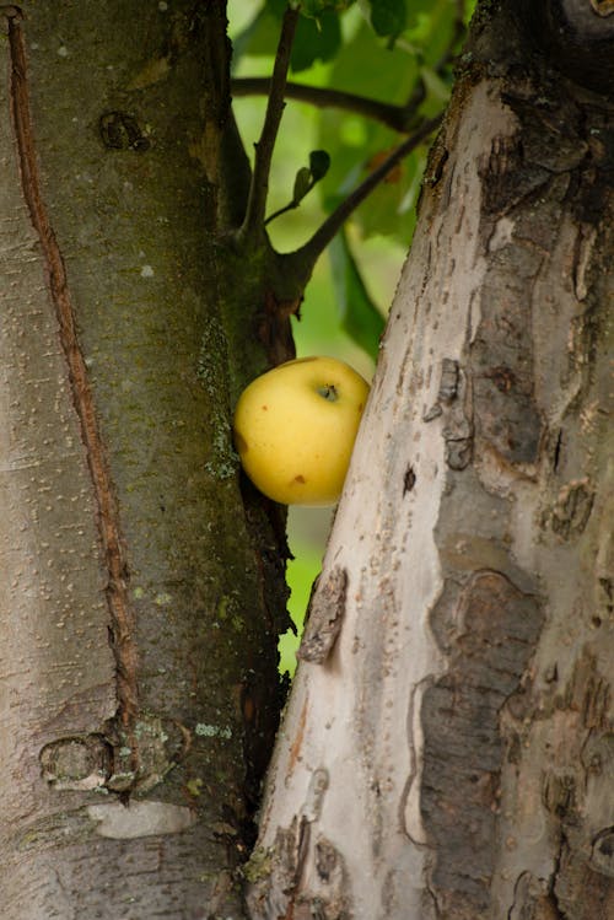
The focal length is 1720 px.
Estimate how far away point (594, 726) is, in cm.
67.7
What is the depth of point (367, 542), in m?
0.700
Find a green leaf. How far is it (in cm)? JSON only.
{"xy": [354, 299], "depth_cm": 110.2}
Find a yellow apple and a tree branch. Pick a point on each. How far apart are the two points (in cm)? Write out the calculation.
Yellow apple: pixel (300, 429), depth ≈ 77.1 cm
Tree branch: pixel (269, 125), depth ≈ 82.5 cm
Gap in the image plane ≈ 14.7 cm
Depth gap = 82.5 - 77.1 = 5.4 cm
Straight-line distance = sqrt(gap in the image plane^2 + depth gap^2) = sqrt(14.7^2 + 5.4^2) = 15.7 cm
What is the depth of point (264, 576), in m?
0.781
